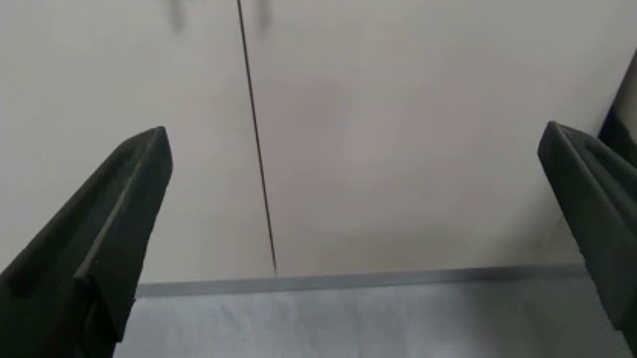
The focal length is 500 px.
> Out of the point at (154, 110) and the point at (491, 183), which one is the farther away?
the point at (491, 183)
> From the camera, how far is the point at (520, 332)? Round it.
78 centimeters
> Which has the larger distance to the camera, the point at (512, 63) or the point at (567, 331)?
the point at (567, 331)
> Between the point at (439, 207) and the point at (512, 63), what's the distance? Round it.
22 centimeters
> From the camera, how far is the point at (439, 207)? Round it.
65 centimeters
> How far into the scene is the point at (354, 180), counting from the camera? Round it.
61 centimeters
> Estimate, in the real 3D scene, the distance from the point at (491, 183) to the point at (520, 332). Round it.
30 centimeters
